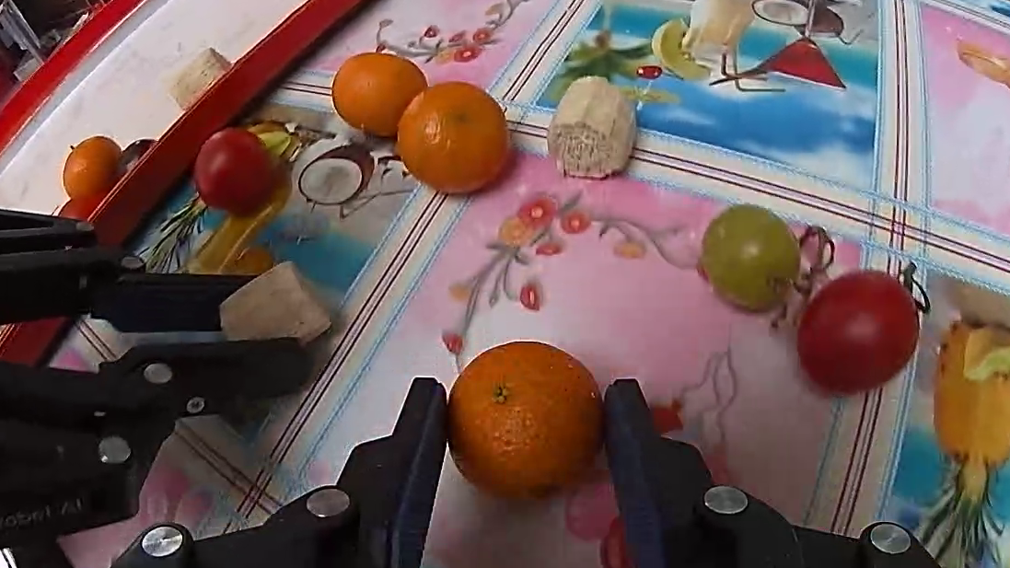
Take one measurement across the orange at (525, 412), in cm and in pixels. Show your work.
Actual span ≈ 3.3 cm
Opposite edges: (525, 341), (525, 496)
Span in the image = 496 − 341 = 155 px
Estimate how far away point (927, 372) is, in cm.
12.3
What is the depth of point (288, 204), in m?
0.202
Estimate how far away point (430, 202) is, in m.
0.187
